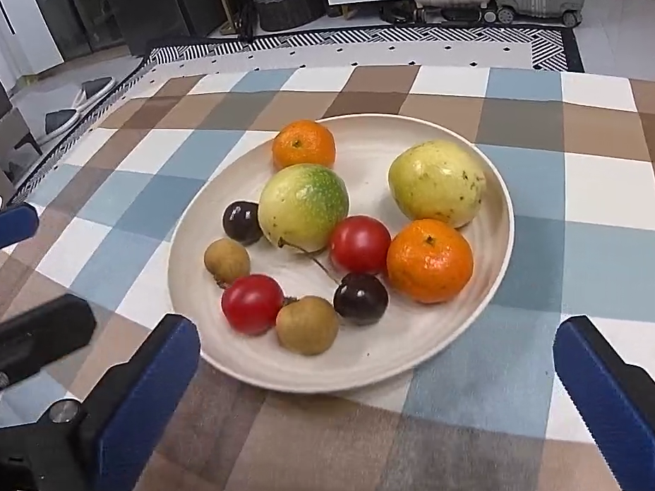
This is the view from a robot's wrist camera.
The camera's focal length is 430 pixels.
Q1. Estimate depth: the glossy red tomato at pixel (x=253, y=303). Use a full sentence.
A1. The image puts the glossy red tomato at pixel (x=253, y=303) at a depth of 23.9 cm.

Q2. How wide is the dark cherry at pixel (x=361, y=298), for grasping purposes? Use a full sentence.
A2. Measured across, the dark cherry at pixel (x=361, y=298) comes to 3.0 cm.

Q3. closest to cam between the brown longan at pixel (x=226, y=261) and the orange mandarin at pixel (x=430, y=261)? Use a full sentence.
A3. Of the brown longan at pixel (x=226, y=261) and the orange mandarin at pixel (x=430, y=261), the camera is closer to the orange mandarin.

